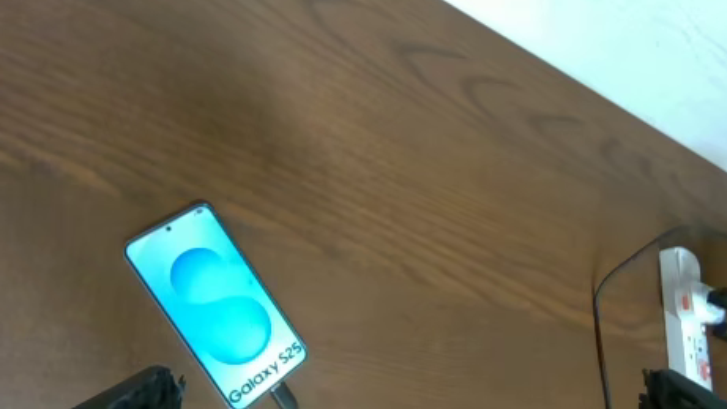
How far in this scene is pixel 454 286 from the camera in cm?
50.2

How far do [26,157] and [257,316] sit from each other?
191 mm

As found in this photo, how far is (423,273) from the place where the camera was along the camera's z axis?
0.489 m

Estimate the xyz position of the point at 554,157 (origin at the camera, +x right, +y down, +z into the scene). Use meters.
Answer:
(0.242, -0.060, 0.633)

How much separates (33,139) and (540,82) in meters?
0.556

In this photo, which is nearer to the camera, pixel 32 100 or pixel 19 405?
pixel 19 405

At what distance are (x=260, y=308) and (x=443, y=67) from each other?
0.346 metres

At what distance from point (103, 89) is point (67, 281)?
147 millimetres

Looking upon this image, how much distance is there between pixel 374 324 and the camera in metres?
0.449

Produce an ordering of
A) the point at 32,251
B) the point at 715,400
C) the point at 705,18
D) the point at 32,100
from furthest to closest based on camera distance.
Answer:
1. the point at 705,18
2. the point at 32,100
3. the point at 32,251
4. the point at 715,400

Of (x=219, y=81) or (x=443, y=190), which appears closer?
(x=219, y=81)

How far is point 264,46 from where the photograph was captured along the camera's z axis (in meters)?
0.482

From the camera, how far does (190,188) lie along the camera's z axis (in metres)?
0.412

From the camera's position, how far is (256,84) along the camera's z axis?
1.528ft

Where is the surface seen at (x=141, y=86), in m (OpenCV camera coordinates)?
(-0.173, -0.092, 0.419)

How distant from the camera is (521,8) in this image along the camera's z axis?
61.0 centimetres

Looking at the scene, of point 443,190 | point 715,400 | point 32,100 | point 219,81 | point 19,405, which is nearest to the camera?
point 715,400

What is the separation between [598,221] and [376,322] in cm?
35.7

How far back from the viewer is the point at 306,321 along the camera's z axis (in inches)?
16.65

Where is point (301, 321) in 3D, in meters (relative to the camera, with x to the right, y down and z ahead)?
(-0.049, 0.095, 0.422)

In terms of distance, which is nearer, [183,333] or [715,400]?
[715,400]

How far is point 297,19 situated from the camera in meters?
0.508

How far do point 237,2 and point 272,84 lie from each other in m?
0.083
